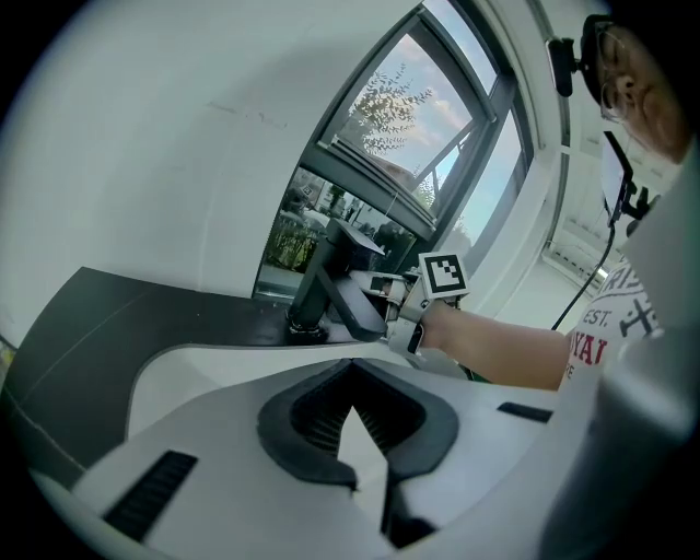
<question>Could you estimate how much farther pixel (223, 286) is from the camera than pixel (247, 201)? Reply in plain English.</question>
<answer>Around 0.043 meters, I think.</answer>
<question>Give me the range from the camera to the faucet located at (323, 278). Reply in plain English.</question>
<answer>I'd say 0.208 meters.</answer>
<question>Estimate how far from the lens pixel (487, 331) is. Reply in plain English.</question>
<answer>Roughly 0.182 meters from the viewpoint.</answer>
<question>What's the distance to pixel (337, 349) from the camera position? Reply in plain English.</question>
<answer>It's 0.285 meters away.</answer>
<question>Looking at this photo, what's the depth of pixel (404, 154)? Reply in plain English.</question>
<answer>Its depth is about 0.584 meters.</answer>
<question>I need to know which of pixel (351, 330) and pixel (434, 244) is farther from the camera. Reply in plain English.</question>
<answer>Pixel (434, 244) is the more distant one.</answer>
